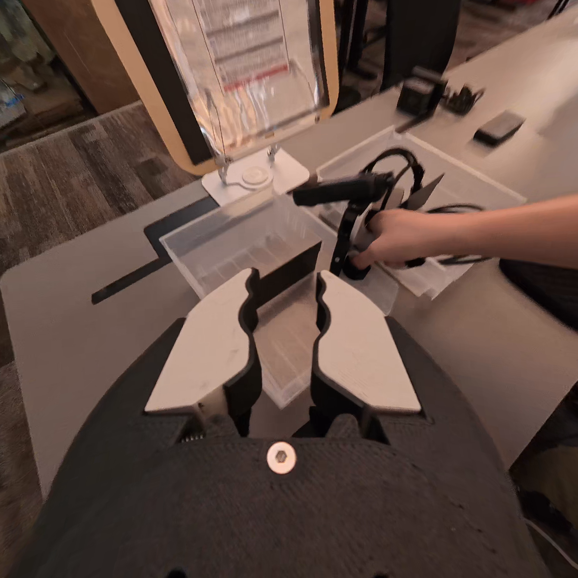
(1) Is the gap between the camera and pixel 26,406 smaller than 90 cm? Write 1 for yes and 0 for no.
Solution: 1
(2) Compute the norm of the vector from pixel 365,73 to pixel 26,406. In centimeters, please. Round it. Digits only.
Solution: 295
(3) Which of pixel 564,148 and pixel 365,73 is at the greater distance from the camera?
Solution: pixel 365,73
